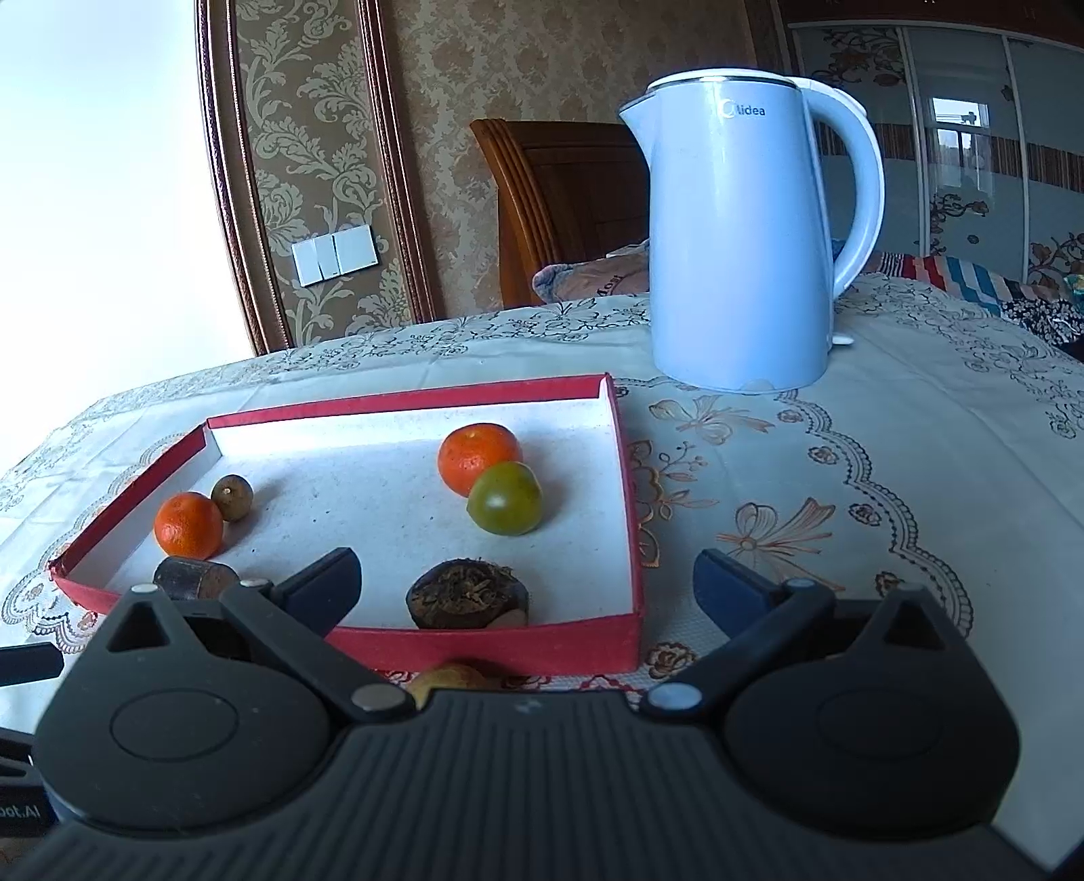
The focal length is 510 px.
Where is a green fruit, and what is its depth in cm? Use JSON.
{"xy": [505, 499], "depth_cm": 22.3}
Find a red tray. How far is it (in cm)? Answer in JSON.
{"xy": [515, 648], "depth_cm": 15.3}
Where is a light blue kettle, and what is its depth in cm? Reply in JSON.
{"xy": [746, 238], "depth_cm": 30.4}
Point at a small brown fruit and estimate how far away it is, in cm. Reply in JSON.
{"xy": [232, 497], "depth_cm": 27.0}
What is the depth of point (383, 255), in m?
1.017
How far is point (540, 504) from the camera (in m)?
0.227
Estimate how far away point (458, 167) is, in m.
1.125
